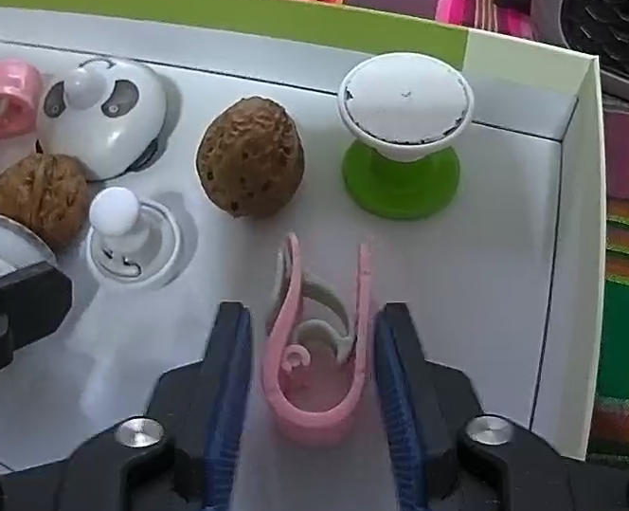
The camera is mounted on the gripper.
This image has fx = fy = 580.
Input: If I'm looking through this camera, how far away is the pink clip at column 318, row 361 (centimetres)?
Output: The depth is 11.8 centimeters.
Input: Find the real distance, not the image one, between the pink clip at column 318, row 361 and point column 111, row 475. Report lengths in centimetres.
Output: They're about 5.4 centimeters apart.
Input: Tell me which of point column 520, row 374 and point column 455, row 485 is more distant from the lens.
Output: It would be point column 520, row 374.
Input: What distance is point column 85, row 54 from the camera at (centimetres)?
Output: Roughly 20.0 centimeters.
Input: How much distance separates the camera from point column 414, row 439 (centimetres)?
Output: Depth: 8.2 centimeters.
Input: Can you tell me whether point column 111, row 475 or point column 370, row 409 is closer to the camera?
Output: Looks like point column 111, row 475.
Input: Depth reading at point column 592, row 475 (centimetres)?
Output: Roughly 7.6 centimeters from the viewpoint.
